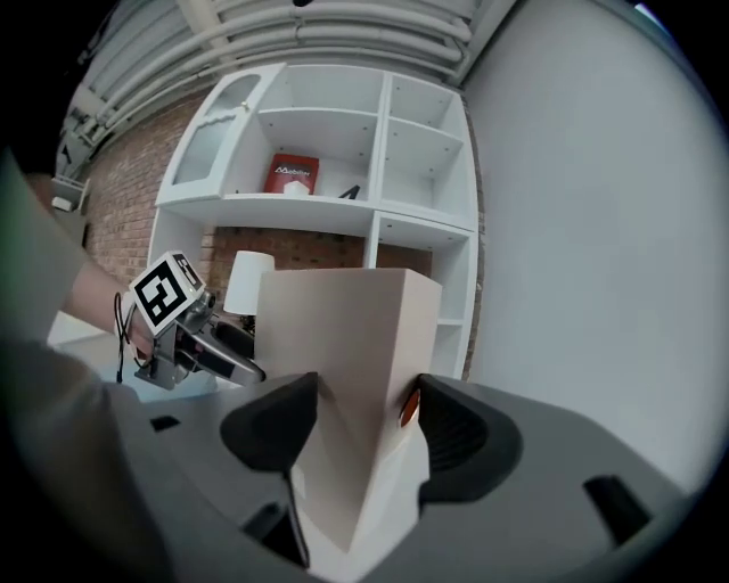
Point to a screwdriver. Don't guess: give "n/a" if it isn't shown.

n/a

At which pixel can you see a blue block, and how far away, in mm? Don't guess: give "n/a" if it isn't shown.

n/a

